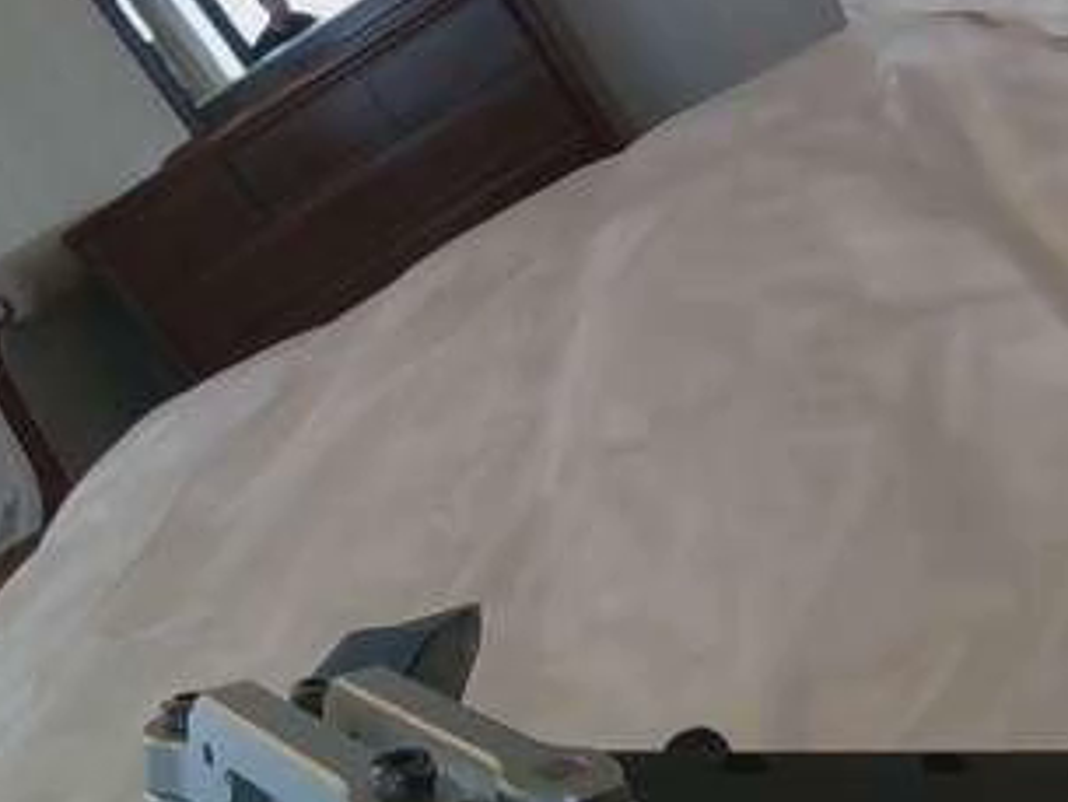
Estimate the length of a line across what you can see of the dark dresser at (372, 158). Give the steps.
Physical span ≈ 115.7 cm
Edge pixels: (131, 310), (564, 39)
Span in pixels = √((564 - 131)² + (310 - 39)²) = 511 px
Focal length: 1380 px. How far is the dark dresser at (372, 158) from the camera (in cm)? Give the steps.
Depth = focal length × physical span / span in pixels = 1380 × 115.7 / 511 = 312.5 cm
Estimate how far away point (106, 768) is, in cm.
68.5
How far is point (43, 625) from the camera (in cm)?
101.0
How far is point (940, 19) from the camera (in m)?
1.127
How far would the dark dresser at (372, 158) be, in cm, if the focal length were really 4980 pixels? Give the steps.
Depth = focal length × physical span / span in pixels = 4980 × 115.7 / 511 = 1127.6 cm
